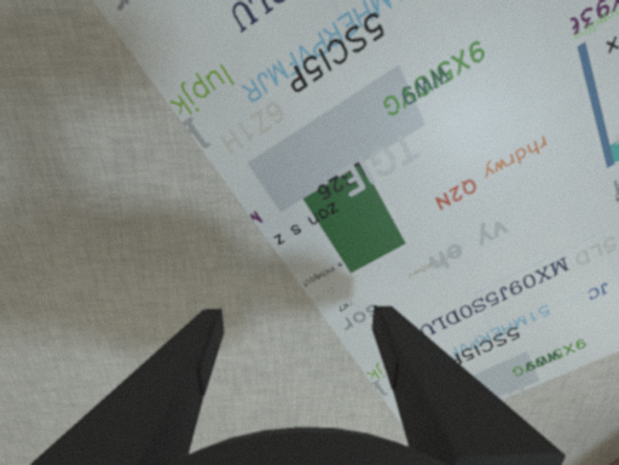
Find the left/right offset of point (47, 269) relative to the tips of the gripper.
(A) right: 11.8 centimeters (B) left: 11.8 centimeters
(B)
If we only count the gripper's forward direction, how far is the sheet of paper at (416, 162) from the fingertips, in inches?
0.9 inches
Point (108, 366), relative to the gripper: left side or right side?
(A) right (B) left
(B)
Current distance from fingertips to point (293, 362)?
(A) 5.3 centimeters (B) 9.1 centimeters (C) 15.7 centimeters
(A)
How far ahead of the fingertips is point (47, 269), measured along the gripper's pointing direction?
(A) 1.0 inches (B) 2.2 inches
(A)
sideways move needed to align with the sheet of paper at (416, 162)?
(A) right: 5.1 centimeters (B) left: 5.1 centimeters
(A)
